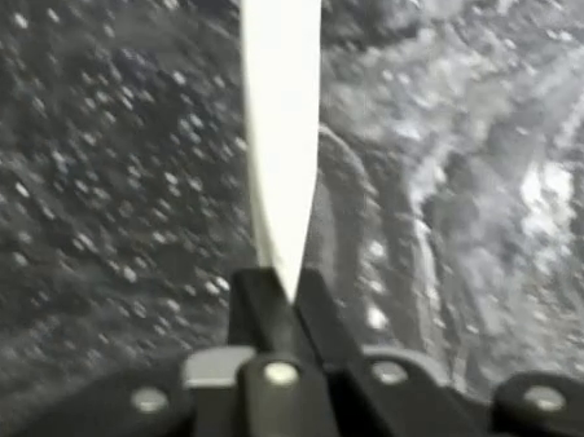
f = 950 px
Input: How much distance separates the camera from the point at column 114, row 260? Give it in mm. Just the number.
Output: 246
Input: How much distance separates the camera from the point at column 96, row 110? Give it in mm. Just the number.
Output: 231
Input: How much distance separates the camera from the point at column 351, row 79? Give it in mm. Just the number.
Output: 234
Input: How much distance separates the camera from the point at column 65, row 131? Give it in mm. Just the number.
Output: 232
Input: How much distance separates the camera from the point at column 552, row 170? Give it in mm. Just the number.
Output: 245
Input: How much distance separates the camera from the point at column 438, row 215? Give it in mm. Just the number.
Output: 247
